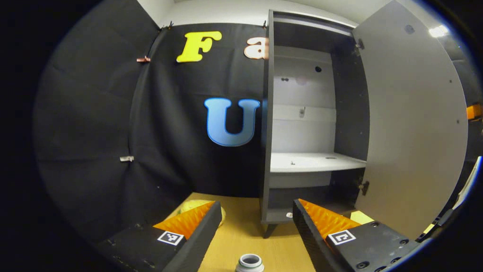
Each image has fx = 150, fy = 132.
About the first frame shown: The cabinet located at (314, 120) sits 0.650 m from the camera.
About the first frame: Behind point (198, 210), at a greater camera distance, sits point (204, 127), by 0.741 m.
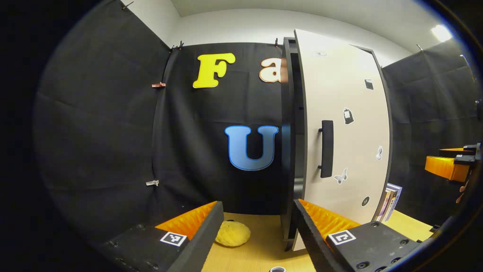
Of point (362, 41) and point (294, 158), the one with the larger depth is point (362, 41).
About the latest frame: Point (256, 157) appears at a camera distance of 0.907 m.
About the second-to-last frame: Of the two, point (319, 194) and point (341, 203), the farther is point (319, 194).
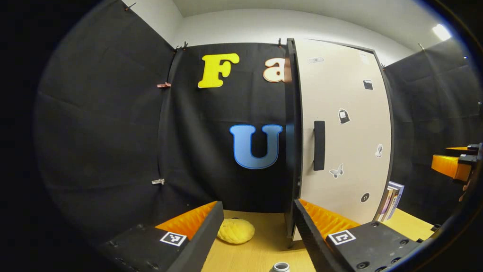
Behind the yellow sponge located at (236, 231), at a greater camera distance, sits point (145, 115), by 0.239 m.
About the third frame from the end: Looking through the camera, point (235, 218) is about 0.621 m away.
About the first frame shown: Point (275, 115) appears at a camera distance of 0.664 m.
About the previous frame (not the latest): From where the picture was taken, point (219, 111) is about 0.933 m away.
